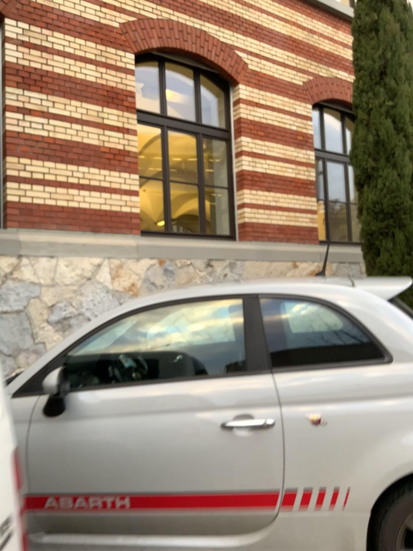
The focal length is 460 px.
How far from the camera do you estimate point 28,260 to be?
4883 millimetres

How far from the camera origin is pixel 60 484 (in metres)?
2.19

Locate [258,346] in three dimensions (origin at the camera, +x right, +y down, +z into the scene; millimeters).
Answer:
(269, 394, 2365)

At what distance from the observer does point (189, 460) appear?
2076 millimetres

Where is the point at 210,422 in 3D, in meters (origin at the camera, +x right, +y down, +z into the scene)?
(0.02, 0.69, 2.09)

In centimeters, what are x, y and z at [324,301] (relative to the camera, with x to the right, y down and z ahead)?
(58, 15, 225)

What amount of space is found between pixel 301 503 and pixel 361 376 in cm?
60

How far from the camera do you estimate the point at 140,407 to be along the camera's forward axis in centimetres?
217

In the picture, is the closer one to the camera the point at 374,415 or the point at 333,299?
the point at 374,415

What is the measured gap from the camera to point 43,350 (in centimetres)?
487

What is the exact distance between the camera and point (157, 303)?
2.40m

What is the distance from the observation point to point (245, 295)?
2303 millimetres

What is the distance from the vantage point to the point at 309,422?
2.02 metres

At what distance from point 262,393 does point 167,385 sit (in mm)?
444

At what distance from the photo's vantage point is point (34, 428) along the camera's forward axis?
7.41 ft

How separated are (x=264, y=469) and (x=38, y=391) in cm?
118

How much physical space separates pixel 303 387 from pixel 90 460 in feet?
3.44

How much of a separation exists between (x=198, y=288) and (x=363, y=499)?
1.21m

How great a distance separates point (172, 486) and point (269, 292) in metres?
1.00

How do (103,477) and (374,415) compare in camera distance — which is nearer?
(374,415)
